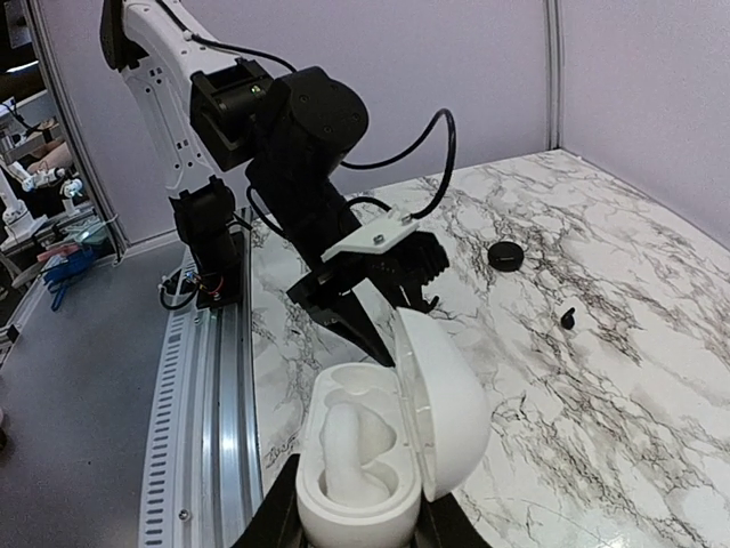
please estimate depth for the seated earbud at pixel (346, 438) It's about 74 mm away.
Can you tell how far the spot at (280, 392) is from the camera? The depth is 385 mm.
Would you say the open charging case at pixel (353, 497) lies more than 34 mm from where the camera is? Yes.
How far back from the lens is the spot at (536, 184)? It's about 666 mm away.
